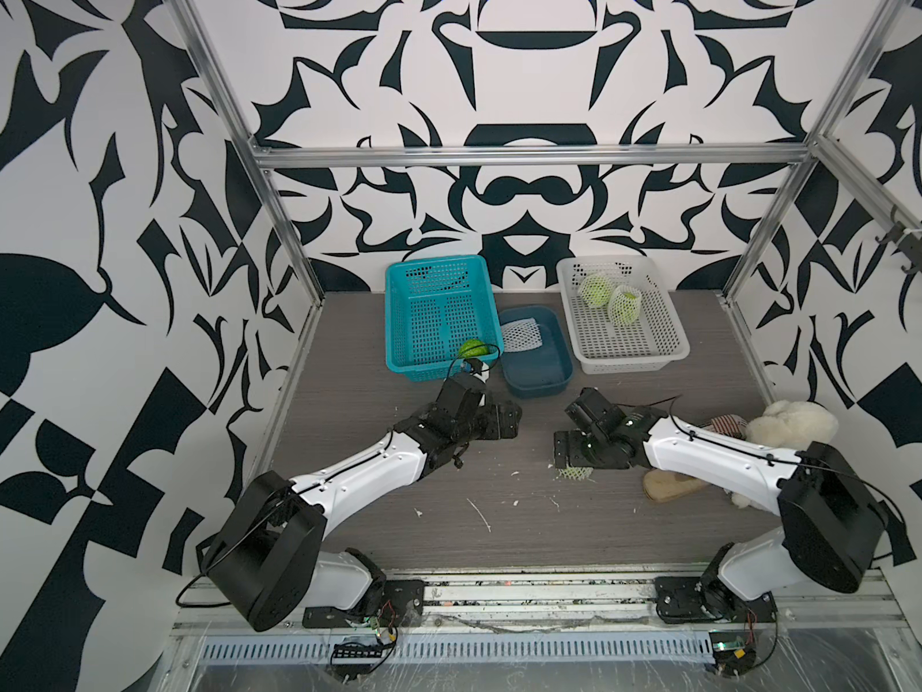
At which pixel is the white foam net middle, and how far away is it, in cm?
(623, 305), 110.2 cm
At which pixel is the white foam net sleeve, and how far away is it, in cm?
(594, 288), 113.7 cm
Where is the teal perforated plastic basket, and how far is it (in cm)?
(434, 305), 119.5 cm
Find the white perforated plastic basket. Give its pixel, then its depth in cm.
(622, 315), 111.6 cm
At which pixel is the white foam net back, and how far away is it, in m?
(523, 334), 1.084 m
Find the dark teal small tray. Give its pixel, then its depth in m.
(537, 354), 1.106 m
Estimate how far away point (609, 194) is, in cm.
104.3
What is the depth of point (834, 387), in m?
0.896
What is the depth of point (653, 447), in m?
0.588
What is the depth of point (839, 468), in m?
0.462
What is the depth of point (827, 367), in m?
0.912
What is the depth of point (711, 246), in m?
1.161
